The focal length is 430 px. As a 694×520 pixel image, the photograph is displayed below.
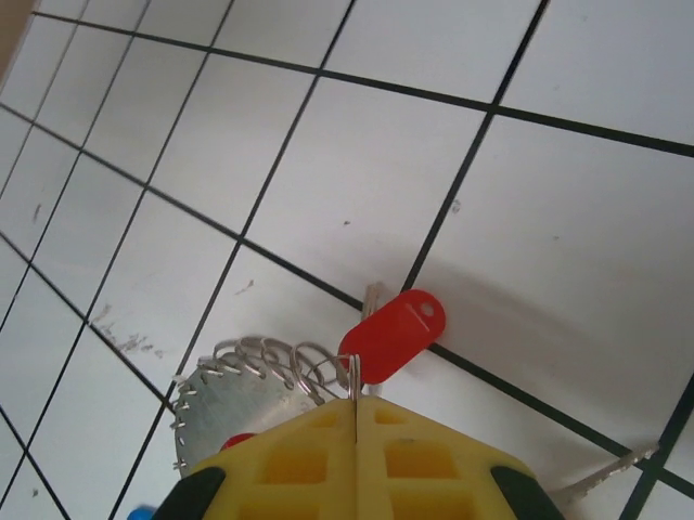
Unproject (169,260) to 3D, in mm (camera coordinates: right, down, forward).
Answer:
(-107, -2, 259)

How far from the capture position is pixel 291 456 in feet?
0.232

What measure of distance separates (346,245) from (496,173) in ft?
0.236

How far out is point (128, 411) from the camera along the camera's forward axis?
250 mm

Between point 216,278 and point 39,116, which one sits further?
point 39,116

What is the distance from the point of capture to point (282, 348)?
0.203 metres

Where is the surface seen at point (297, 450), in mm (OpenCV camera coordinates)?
(-8, 31, 70)

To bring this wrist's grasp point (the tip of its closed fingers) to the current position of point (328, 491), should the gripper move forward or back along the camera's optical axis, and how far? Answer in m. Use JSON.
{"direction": "back", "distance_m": 0.035}

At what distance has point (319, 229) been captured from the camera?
0.209m

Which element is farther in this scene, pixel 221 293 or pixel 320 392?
pixel 221 293

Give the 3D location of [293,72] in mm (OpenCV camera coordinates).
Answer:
(-30, -108, 239)

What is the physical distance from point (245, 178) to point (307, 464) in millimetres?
195

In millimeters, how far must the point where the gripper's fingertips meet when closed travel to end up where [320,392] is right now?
100

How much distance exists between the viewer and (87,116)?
34.3 cm

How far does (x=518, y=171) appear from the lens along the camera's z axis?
168 millimetres

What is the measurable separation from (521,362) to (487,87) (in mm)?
114

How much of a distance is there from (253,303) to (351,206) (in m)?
0.072

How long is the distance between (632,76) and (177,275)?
0.785 feet

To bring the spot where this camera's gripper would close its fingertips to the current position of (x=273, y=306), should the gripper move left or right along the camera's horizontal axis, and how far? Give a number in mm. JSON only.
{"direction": "left", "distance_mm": 38}

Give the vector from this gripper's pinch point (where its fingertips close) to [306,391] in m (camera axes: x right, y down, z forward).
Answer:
(-0.019, 0.020, 0.090)

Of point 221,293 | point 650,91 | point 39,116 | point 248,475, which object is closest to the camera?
point 248,475

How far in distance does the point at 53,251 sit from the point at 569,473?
1.185 ft

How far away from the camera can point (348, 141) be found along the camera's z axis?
0.694 feet

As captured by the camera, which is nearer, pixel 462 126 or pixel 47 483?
pixel 462 126

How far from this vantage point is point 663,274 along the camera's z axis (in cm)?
13.9

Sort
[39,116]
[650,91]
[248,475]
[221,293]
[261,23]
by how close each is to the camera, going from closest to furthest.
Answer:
[248,475], [650,91], [221,293], [261,23], [39,116]

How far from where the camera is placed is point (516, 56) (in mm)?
178
